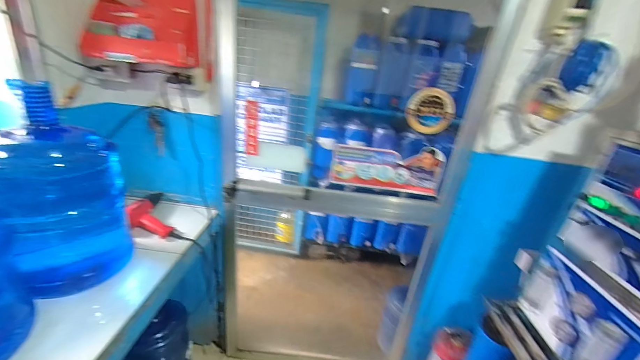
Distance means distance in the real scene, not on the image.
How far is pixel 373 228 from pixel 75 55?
1.851 metres

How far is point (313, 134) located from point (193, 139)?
3.297 ft

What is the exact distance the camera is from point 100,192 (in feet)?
2.277

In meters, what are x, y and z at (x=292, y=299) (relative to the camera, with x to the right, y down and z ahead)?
(-0.201, 0.872, 1.980)

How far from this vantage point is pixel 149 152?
3.649 feet

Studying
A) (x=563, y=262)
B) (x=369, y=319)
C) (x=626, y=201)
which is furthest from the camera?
(x=369, y=319)

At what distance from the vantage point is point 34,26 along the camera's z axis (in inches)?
28.74

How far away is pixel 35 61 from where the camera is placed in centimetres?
73.5

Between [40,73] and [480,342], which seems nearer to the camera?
[40,73]

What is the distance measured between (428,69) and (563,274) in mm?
1295

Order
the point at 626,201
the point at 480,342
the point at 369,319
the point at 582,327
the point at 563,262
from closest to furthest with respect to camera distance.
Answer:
the point at 626,201, the point at 582,327, the point at 563,262, the point at 480,342, the point at 369,319

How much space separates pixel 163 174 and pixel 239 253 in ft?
3.456

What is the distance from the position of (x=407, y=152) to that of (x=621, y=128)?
105.0 centimetres

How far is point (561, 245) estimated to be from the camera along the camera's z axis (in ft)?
2.757

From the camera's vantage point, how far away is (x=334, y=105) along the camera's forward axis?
5.999 feet

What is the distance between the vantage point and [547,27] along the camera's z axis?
78.1 cm

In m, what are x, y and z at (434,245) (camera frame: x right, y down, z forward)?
(0.471, 0.268, 1.107)

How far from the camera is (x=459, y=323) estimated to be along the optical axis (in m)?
1.215

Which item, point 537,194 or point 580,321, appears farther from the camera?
point 537,194

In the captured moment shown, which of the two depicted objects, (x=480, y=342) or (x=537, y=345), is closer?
(x=537, y=345)

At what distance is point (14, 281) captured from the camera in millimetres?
554

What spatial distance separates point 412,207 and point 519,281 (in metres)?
0.462

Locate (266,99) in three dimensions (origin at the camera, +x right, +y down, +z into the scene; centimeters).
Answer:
(-35.3, -53.0, 178.1)
